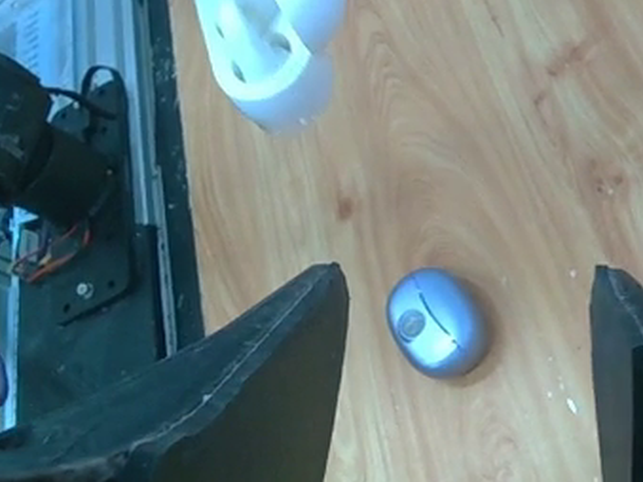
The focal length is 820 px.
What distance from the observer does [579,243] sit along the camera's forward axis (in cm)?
43.0

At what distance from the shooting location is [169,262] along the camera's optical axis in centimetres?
60.3

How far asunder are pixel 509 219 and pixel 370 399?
0.128 meters

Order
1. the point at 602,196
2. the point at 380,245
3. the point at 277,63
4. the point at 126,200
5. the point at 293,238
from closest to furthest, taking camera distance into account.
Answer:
the point at 277,63, the point at 602,196, the point at 380,245, the point at 293,238, the point at 126,200

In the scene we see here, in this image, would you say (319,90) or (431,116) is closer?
(319,90)

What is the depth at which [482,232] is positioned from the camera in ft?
1.534

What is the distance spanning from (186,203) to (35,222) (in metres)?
0.132

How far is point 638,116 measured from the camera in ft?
1.434

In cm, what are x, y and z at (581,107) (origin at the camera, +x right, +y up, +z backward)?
(15.3, 7.9, -46.0)

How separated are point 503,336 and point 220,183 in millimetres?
254

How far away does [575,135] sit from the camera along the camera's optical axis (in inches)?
17.97

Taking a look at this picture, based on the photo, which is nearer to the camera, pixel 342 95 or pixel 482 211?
pixel 482 211

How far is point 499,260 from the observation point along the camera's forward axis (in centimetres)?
45.4

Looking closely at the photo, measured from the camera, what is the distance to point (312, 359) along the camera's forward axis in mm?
126

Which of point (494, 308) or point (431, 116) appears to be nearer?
point (494, 308)

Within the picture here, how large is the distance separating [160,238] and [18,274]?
0.395 feet

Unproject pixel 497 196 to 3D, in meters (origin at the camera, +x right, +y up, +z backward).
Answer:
(0.104, 0.026, -0.471)

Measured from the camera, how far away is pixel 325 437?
13.2 centimetres

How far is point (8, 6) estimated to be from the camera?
2.802 ft

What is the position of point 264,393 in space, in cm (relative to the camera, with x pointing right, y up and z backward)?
(-0.6, -1.8, -10.4)

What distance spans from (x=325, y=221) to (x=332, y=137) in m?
0.062

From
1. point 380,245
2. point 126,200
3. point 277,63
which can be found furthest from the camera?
point 126,200

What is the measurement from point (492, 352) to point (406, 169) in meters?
0.136
